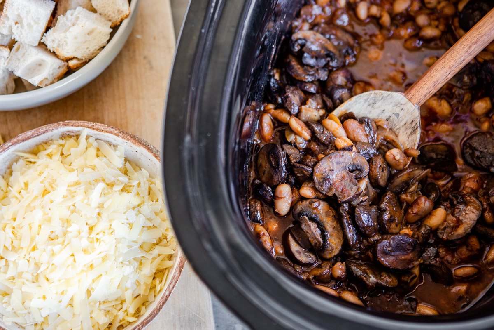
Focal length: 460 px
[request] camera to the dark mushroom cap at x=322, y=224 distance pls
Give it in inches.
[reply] 10.8in
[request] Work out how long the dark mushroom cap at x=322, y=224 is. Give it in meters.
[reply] 0.037m
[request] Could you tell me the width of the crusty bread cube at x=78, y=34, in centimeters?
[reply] 3.4cm
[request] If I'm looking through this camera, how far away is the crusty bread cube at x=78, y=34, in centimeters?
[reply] 29.2cm
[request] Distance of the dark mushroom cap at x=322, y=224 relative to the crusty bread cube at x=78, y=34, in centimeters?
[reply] 19.4cm
